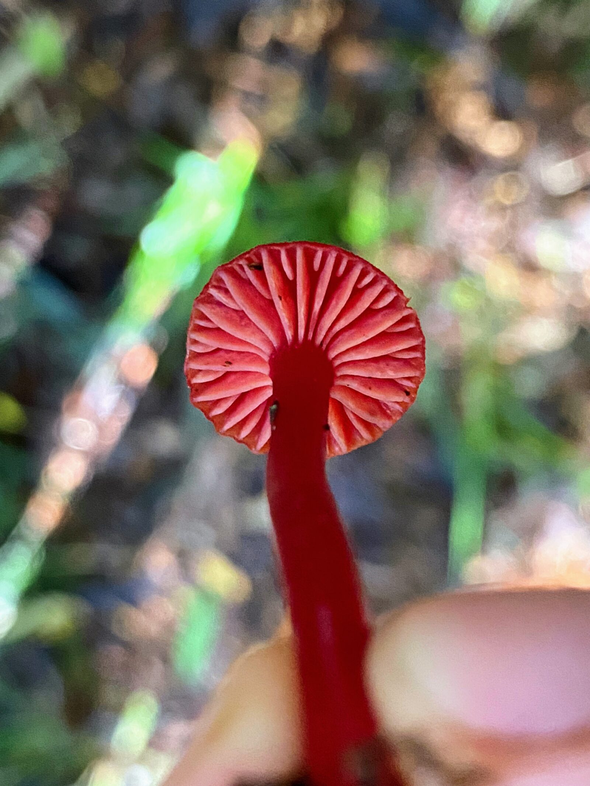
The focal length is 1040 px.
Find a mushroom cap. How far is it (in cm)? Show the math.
Position in the image: (297, 317)
Edges: (189, 331), (422, 350)
Apparent size = sqrt((422 - 189)^2 + (350 - 331)^2) = 234 px
True size: about 2.2 cm
Depth = focal length * true size / apparent size = 1040 * 2.2 / 234 = 9.8 cm
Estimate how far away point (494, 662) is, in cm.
9.0
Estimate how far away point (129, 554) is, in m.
0.143
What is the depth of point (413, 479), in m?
0.144
